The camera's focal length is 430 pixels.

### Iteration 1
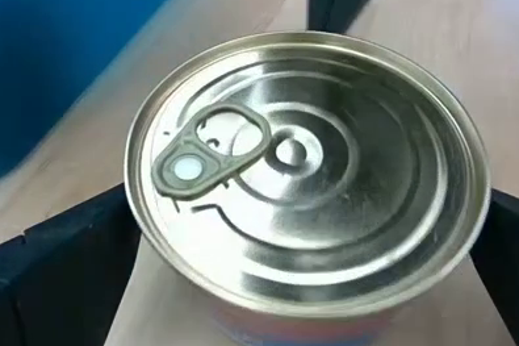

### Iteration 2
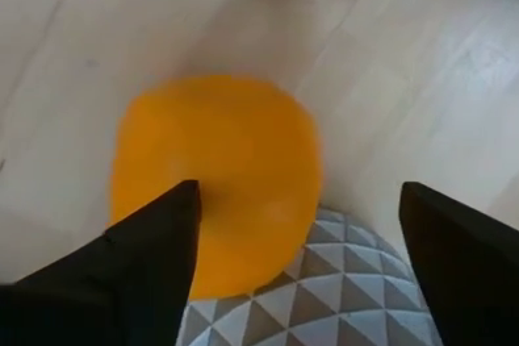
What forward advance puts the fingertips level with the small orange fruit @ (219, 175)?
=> 0.6 centimetres
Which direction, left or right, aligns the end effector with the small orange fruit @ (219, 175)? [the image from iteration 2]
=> left
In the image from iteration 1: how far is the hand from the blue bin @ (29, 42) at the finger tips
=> 11.4 centimetres
